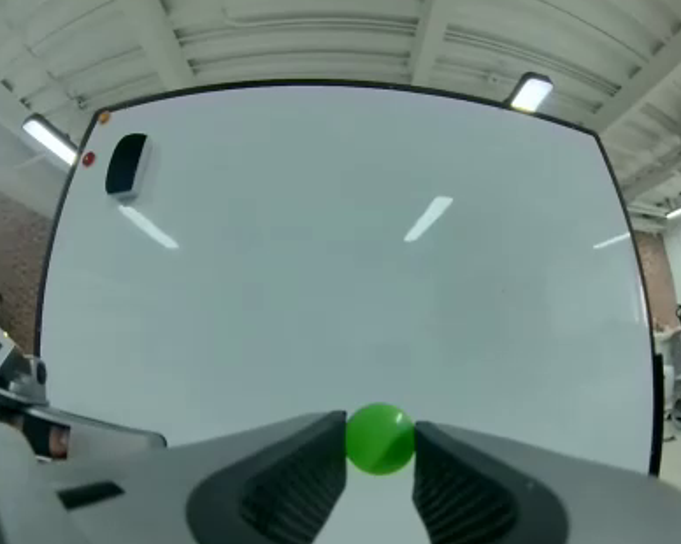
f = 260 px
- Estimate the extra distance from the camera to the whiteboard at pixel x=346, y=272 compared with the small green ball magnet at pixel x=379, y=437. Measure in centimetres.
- The whiteboard at pixel x=346, y=272 sits deeper in the scene than the small green ball magnet at pixel x=379, y=437, by 27.7 cm.
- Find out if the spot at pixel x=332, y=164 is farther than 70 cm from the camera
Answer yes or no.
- No.
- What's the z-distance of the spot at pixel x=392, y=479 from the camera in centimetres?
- The depth of the spot at pixel x=392, y=479 is 30.2 cm.
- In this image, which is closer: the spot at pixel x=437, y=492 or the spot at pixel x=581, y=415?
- Comparing the spot at pixel x=437, y=492 and the spot at pixel x=581, y=415, the smaller distance from the camera belongs to the spot at pixel x=437, y=492.
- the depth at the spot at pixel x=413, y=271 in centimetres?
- Relative to the camera, the spot at pixel x=413, y=271 sits at a depth of 37.2 cm.
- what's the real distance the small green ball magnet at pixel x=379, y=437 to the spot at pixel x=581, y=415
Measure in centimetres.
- The real-world distance between the small green ball magnet at pixel x=379, y=437 and the spot at pixel x=581, y=415 is approximately 49.7 cm.
